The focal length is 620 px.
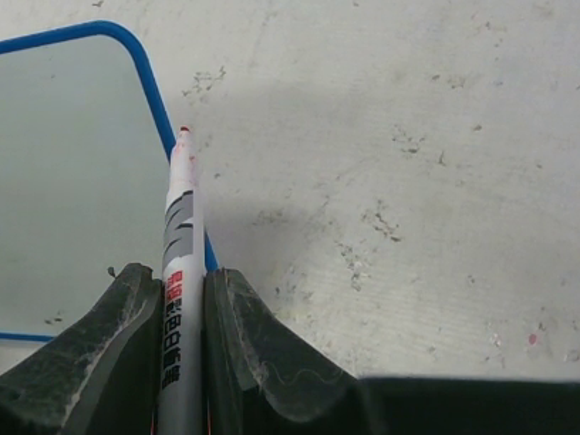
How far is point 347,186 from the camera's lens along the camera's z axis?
0.42 meters

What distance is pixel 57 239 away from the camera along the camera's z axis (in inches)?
14.28

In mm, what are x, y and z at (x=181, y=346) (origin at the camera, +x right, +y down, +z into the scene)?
(-21, 25, 119)

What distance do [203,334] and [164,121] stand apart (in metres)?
0.19

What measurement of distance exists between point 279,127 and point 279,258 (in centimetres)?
9.7

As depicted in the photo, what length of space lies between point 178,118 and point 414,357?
245 mm

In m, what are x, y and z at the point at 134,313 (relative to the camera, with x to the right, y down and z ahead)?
(-0.027, 0.016, 0.103)

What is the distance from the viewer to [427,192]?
0.40 m

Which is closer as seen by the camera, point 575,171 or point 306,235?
point 575,171

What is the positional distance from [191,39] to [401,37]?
16.7 centimetres

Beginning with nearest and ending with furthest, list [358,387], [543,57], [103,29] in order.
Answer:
[358,387] → [103,29] → [543,57]

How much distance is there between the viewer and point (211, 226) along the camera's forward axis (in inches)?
17.27

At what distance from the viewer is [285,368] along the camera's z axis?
0.08 metres

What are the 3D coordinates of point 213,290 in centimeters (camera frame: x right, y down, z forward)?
(-1.5, 1.4, 12.0)

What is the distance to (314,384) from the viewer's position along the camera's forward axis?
78 millimetres

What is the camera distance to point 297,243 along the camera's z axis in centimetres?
41.7

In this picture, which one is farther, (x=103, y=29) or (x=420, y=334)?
(x=420, y=334)

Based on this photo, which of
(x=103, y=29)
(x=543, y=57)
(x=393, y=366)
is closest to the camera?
(x=103, y=29)

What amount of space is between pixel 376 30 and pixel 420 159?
10.5cm

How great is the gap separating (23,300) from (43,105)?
0.536 ft

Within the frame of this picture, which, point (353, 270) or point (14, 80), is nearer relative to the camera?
point (14, 80)

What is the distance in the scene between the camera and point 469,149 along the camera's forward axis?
40.4cm

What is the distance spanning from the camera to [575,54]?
40.3cm
